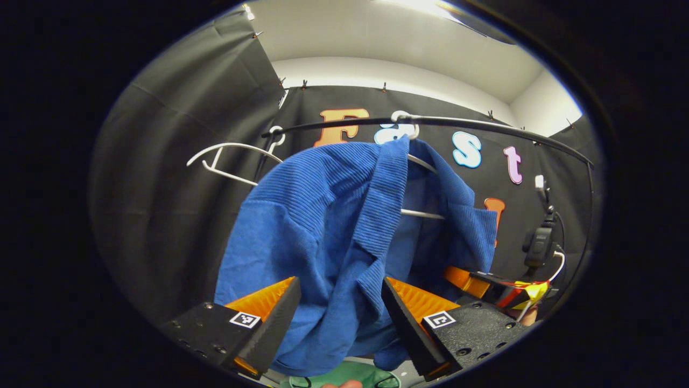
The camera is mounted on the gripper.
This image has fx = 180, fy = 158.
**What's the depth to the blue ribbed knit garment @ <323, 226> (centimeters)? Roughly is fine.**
20

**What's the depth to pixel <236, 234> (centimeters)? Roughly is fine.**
16

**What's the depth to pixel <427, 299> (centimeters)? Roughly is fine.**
9

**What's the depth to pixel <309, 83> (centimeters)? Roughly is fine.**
99

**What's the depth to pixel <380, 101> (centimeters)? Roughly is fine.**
85

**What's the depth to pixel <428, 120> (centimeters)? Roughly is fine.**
24

